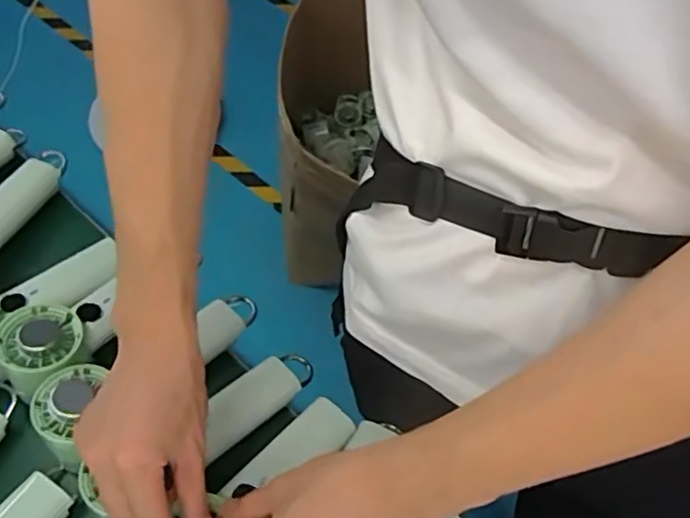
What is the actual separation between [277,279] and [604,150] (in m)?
1.19

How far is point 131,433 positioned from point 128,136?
17.0cm

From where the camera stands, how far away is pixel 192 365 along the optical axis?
37.9cm

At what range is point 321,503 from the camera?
32.3cm

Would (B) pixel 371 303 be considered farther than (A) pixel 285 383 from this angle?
No

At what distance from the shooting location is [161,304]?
373 millimetres

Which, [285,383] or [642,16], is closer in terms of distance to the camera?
[642,16]

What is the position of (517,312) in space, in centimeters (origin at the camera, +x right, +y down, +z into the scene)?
(9.7, 3.2, 34.7)

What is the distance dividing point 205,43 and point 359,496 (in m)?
0.27

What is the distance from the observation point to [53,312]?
49.2 cm

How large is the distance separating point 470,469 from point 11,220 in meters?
0.49

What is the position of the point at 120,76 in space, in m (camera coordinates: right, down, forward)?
(-0.126, -0.101, 0.361)

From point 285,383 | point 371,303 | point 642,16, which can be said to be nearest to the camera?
point 642,16

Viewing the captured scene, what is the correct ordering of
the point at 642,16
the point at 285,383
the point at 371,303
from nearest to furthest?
the point at 642,16, the point at 371,303, the point at 285,383

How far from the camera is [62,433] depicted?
434mm

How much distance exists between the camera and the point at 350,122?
1482 mm

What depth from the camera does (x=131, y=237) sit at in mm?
377

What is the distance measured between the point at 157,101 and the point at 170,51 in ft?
0.09

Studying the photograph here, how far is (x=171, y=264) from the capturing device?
0.38 metres

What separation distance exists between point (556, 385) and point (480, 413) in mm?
42

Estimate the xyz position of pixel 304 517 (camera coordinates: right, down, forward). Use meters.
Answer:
(-0.022, 0.139, 0.321)

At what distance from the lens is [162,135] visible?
0.37 m
